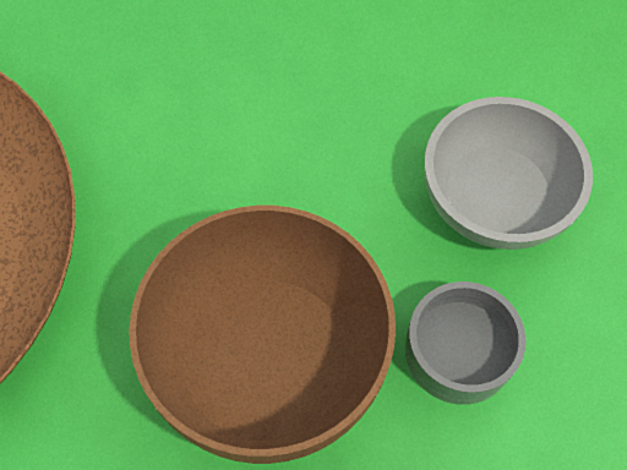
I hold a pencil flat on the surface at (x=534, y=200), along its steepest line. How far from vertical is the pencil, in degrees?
Approx. 90°.
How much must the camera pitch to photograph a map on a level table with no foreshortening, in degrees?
Approx. 26°.
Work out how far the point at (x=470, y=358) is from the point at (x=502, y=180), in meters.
Approx. 0.099 metres.
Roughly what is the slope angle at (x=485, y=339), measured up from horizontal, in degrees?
Approx. 0°.
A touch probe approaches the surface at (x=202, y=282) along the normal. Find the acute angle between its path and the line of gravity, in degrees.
Approx. 61°.
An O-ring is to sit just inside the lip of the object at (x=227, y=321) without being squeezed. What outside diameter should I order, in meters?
Approx. 0.106 metres.
